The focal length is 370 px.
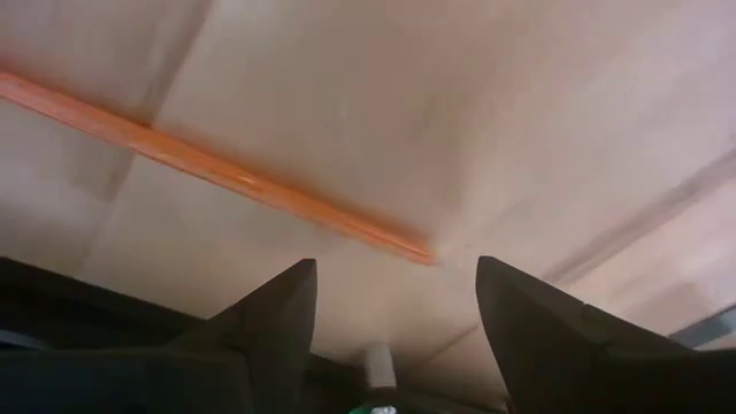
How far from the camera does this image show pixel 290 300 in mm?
77

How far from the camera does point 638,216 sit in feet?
0.39

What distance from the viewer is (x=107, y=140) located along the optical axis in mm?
87

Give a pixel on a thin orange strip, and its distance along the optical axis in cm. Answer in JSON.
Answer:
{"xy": [230, 173], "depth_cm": 9.6}

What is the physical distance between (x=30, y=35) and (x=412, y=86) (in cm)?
7.7

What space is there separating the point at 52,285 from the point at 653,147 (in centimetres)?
17.7

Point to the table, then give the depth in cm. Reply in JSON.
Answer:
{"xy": [391, 299], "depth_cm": 13.4}

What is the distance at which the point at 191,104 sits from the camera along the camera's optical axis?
3.27 inches

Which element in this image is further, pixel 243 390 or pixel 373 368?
pixel 373 368

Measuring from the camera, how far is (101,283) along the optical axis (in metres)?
0.11

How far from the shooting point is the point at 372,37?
0.254ft

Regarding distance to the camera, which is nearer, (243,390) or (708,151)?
(243,390)

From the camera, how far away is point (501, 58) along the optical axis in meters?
0.08

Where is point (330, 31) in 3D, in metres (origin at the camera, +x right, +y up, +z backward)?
(-0.007, 0.037, -0.076)

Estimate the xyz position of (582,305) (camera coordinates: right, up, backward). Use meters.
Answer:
(0.044, -0.019, -0.074)

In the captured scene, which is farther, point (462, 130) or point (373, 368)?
point (373, 368)

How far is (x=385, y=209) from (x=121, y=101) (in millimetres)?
69

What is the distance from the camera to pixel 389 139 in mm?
93

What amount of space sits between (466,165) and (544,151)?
2.1 cm
